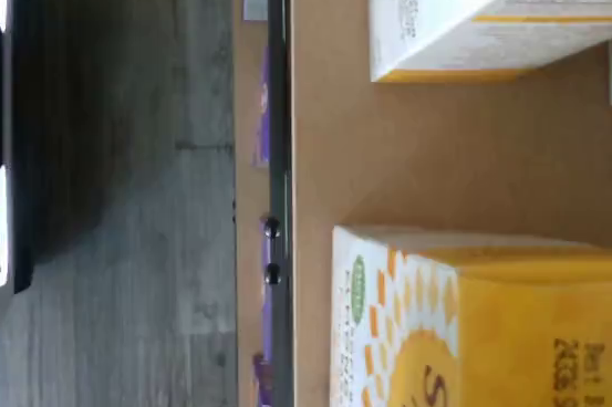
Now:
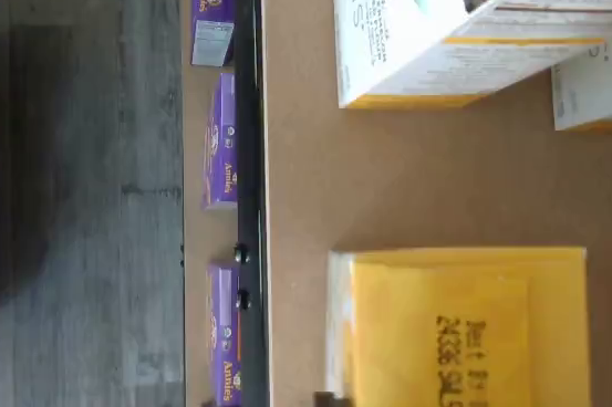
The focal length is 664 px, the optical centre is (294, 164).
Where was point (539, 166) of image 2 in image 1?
[591, 143]
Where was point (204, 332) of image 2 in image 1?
[255, 287]
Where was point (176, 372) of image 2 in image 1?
[229, 322]
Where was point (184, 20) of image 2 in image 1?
out of view
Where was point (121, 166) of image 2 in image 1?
[174, 122]
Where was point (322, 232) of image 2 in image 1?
[351, 213]
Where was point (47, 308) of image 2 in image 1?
[105, 259]
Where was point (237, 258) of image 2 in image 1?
[267, 233]
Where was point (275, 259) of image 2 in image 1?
[300, 240]
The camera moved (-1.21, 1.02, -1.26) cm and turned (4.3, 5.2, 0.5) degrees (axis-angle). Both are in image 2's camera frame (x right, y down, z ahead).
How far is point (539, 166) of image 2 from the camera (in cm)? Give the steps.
In image 1: (591, 143)
Lens distortion: small
Corrected for the turn = (591, 143) rotated by (-4.3, -5.2, -0.5) degrees = (521, 191)
Disparity in y = 191 − 166 = 25 px
Pixels from centre = 191 − 164 = 27 px
Depth = (focal length × move down − pixels from centre × move ahead) / disparity = (664 × 1.02 − 27 × (-1.26)) / 25 = (677.28 − (-34.02)) / 25 = 711.3 / 25 = 28.5 cm
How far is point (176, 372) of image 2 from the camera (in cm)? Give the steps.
In image 1: (229, 322)
Lens distortion: small
Corrected for the turn = (229, 322) rotated by (-4.3, -5.2, -0.5) degrees = (167, 379)
Disparity in x = 167 − 176 = -9 px, too small to triangulate
Depth by eye ≈ 93.4 cm
